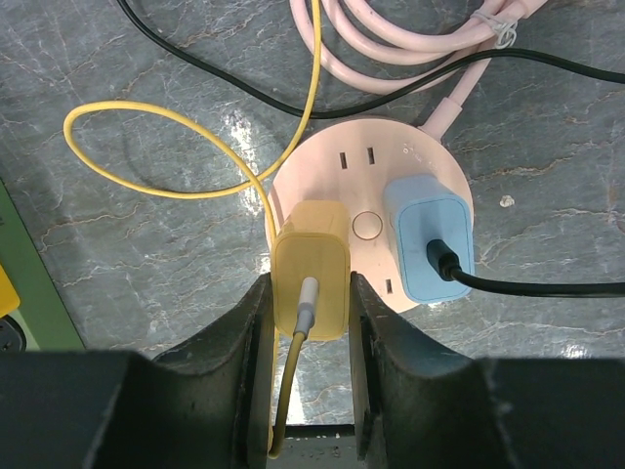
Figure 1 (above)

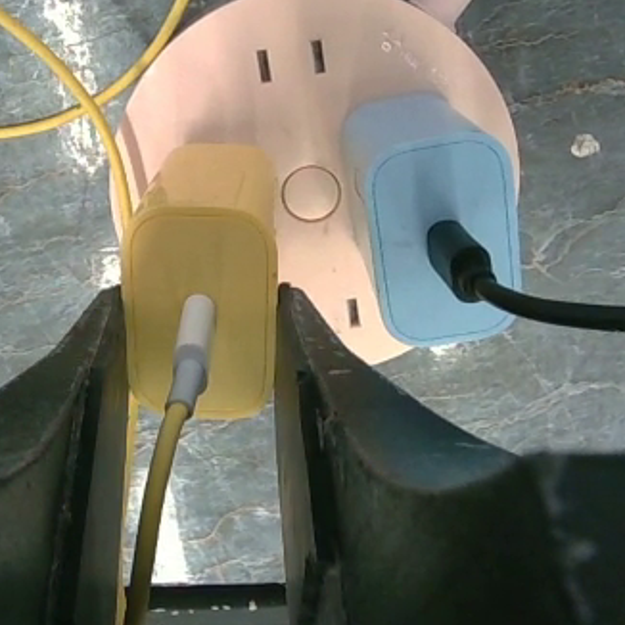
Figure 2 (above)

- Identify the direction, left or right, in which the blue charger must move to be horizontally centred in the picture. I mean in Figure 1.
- Left.
